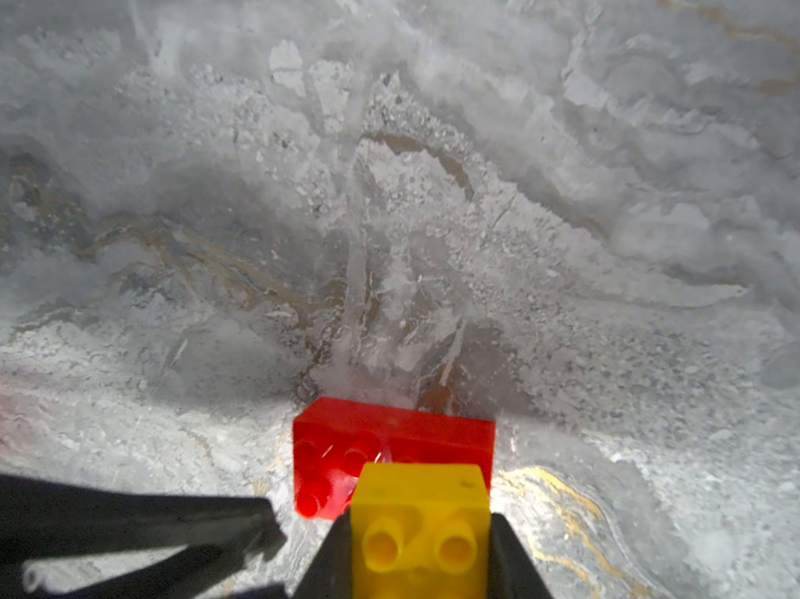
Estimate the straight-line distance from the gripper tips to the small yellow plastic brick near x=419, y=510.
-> 1.6 centimetres
